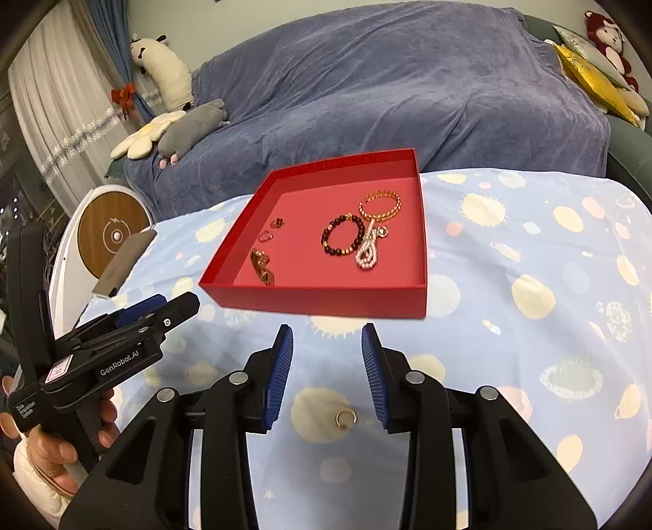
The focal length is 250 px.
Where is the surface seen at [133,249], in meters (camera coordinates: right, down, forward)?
(-0.476, -0.037, 0.485)

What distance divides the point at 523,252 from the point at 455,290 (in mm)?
100

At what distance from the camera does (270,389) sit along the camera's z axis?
76 millimetres

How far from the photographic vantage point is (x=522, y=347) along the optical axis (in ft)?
0.52

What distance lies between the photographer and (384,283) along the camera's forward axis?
0.25m

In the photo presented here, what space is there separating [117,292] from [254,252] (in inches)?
15.15

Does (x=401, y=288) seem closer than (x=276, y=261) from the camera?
Yes

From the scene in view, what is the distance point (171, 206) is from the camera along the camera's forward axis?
106.0cm

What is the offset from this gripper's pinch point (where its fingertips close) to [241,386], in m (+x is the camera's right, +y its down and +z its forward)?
(-0.029, 0.003, -0.057)

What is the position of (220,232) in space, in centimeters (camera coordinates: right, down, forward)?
(-18.8, -5.6, 41.6)

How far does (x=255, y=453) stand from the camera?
165 mm

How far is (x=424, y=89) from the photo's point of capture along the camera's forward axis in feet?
2.30

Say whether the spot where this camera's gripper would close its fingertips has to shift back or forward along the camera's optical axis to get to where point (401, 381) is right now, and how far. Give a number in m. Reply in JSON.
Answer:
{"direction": "back", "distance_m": 0.054}

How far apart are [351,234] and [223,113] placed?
4.290 feet

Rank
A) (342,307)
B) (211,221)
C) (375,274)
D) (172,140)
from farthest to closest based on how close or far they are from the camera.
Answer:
(172,140) → (211,221) → (375,274) → (342,307)

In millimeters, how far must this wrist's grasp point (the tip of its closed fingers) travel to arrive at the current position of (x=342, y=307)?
94

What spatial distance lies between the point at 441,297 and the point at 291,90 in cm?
118.6

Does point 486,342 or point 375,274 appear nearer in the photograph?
point 486,342

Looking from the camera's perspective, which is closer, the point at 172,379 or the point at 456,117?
the point at 172,379

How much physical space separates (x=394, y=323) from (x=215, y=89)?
5.479 feet

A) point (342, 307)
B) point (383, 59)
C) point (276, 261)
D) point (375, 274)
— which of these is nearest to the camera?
point (342, 307)

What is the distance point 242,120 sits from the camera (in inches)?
41.81

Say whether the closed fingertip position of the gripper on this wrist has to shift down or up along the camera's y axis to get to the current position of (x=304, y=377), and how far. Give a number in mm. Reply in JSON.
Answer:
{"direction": "down", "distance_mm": 64}

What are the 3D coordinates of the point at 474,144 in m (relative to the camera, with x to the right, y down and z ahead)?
(0.462, -0.377, 0.620)

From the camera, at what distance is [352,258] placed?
0.28 metres

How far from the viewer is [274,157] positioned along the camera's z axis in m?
0.83

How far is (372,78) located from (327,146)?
46.4 cm
